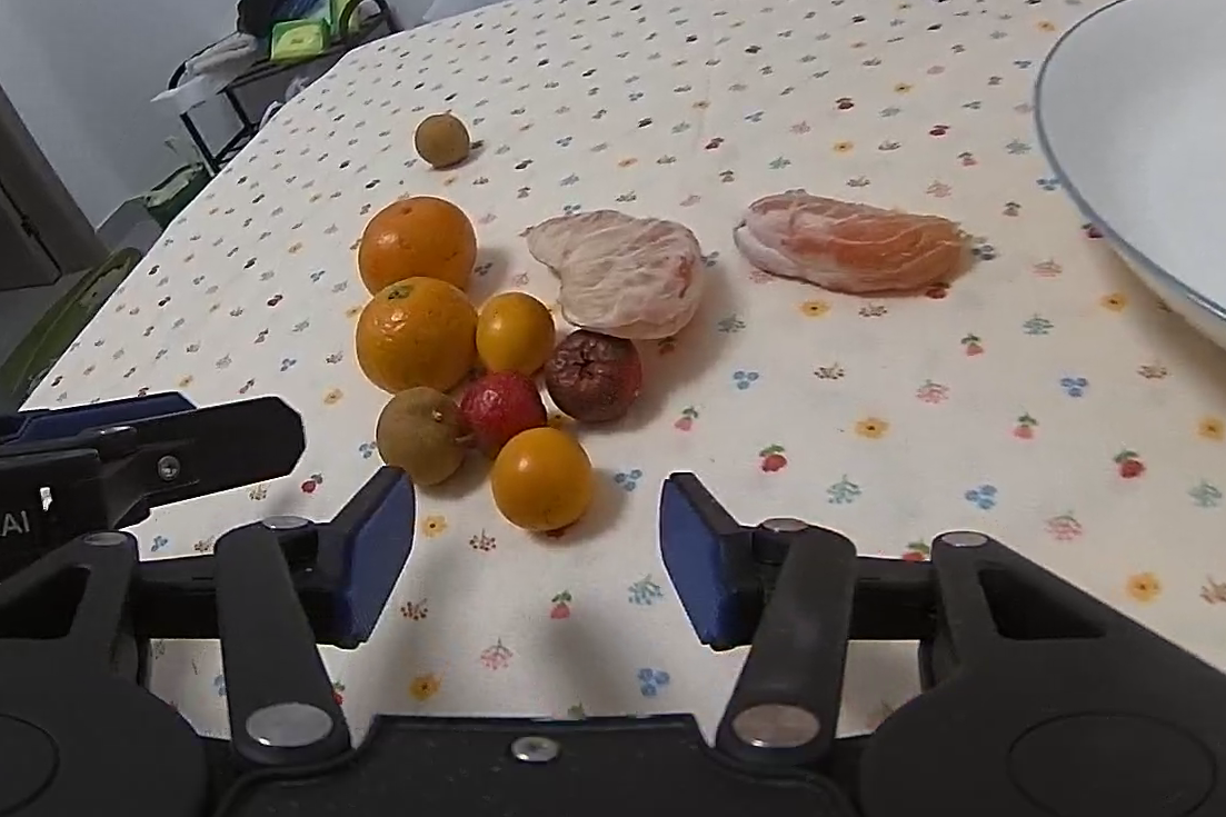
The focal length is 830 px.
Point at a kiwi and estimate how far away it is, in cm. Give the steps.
Pixel: (421, 435)
Edge pixels: (383, 407), (462, 461)
Size in the image = sqrt((462 - 383)**2 + (461 - 407)**2) = 96 px
Actual size ~ 2.7 cm
Depth = focal length * actual size / size in the image = 830 * 2.7 / 96 = 23.3 cm
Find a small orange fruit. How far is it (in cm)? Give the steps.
Pixel: (421, 233)
Edge pixels: (360, 244), (475, 243)
Size in the image = sqrt((475 - 360)**2 + (244 - 243)**2) = 115 px
Actual size ~ 4.1 cm
Depth = focal length * actual size / size in the image = 830 * 4.1 / 115 = 29.6 cm
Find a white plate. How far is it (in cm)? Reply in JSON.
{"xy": [1224, 123], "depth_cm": 20.5}
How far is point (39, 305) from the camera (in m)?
2.601
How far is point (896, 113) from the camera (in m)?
0.294
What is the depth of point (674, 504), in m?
0.123
